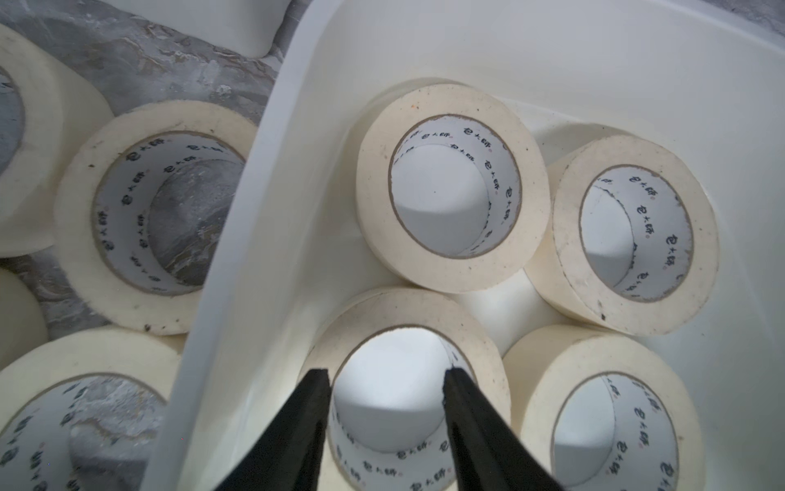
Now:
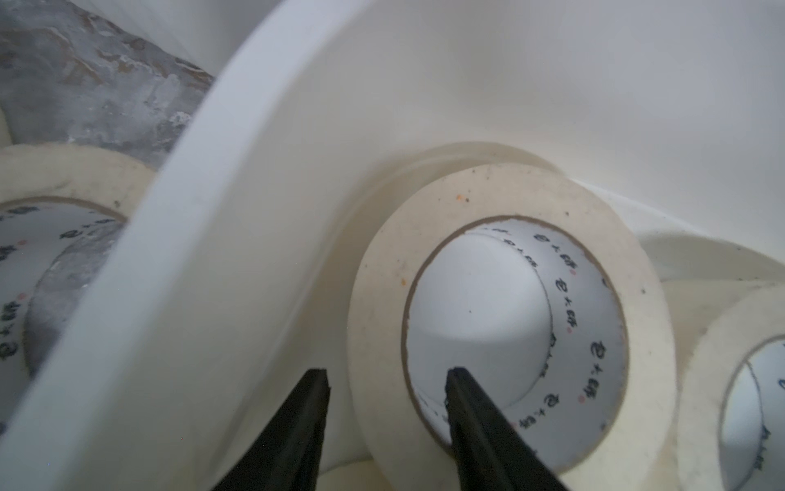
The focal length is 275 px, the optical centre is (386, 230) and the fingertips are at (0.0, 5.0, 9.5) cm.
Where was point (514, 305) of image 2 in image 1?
[464, 187]
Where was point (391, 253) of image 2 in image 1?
[376, 142]
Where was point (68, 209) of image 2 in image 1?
[182, 139]
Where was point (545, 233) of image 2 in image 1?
[468, 126]
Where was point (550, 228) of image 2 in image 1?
[469, 119]
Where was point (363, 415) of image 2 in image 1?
[373, 236]
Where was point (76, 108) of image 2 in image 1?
[152, 90]
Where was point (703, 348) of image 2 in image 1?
[567, 176]
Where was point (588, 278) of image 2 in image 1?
[497, 149]
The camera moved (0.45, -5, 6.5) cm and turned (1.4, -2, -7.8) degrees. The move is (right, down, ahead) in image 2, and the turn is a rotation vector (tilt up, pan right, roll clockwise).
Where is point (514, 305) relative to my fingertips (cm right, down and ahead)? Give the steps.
Same point in image 1: (464, 187)
Lens distortion: small, but non-square pixels can throw off triangulation
Depth by eye ≈ 13.1 cm
Right of the camera ≈ 6.1 cm
Down from the camera ≈ 3.4 cm
Offset = (right, down, depth) - fingertips = (6.1, 3.4, 13.1) - (0.0, 5.0, 9.5) = (6.1, -1.6, 3.6) cm
Between the fingers? no
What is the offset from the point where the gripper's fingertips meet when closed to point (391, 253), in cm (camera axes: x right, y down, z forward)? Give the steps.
Same point in image 1: (376, 142)
Lens distortion: small, but non-square pixels can throw off triangulation
Depth by eye ≈ 9.2 cm
Right of the camera = (x - centre x) * depth / focal length = (391 - 386) * 9.2 / 275 = 0.2 cm
Down from the camera = (y - centre y) * depth / focal length = (253 - 230) * 9.2 / 275 = 0.8 cm
Offset = (right, down, depth) - fingertips = (0.2, 0.8, 9.2) - (0.0, 5.0, 9.5) = (0.2, -4.2, -0.3) cm
Between the fingers? no
